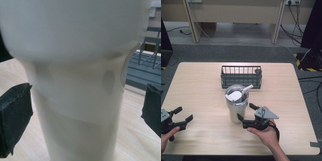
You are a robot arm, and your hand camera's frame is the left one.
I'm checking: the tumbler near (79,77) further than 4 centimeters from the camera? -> yep
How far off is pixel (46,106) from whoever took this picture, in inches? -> 4.0 inches
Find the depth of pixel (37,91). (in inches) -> 3.3 inches
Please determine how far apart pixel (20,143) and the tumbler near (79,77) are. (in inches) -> 6.7 inches
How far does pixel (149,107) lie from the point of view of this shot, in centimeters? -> 9.1 centimeters
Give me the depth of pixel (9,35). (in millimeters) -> 73 millimeters
